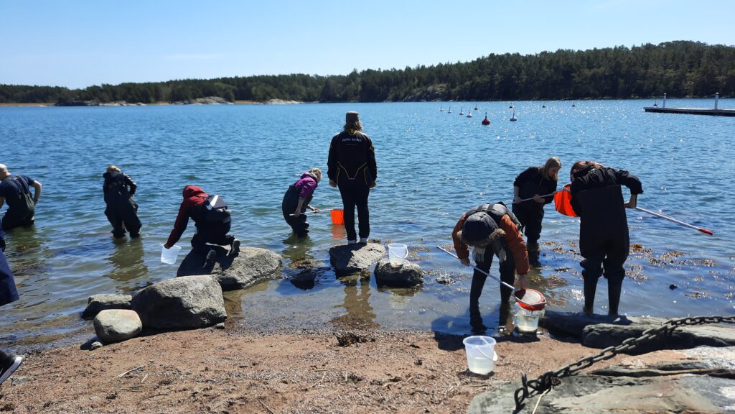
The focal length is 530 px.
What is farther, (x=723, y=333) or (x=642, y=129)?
(x=642, y=129)

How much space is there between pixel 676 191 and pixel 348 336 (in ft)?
42.9

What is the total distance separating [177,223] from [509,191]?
11101mm

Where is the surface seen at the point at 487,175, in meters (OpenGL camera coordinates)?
(4.47, 1.19, -19.77)

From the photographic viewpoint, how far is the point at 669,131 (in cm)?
3497

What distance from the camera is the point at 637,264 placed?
8.79 metres

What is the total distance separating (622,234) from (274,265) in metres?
5.41

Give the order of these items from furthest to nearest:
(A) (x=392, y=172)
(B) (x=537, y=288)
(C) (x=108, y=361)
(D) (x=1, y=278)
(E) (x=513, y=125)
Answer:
(E) (x=513, y=125) > (A) (x=392, y=172) > (B) (x=537, y=288) > (C) (x=108, y=361) > (D) (x=1, y=278)

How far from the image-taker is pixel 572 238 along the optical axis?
10711 millimetres

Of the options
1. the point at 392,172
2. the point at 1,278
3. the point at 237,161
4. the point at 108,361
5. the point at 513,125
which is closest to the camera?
the point at 1,278

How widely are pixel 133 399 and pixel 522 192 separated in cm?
652

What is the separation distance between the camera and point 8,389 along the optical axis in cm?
506

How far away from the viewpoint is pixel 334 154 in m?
8.84

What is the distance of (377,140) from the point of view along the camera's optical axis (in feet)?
120

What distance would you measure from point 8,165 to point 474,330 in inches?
1069

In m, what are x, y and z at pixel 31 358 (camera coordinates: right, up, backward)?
(-3.80, -1.71, -6.02)

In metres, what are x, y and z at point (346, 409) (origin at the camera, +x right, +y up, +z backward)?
(-0.17, -1.63, -4.29)

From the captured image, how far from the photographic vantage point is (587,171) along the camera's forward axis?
6227 millimetres

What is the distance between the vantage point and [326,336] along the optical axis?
20.9 ft

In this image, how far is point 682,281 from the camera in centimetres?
797

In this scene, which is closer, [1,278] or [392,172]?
[1,278]

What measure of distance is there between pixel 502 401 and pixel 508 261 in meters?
2.55

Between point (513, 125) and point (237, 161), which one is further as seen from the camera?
point (513, 125)
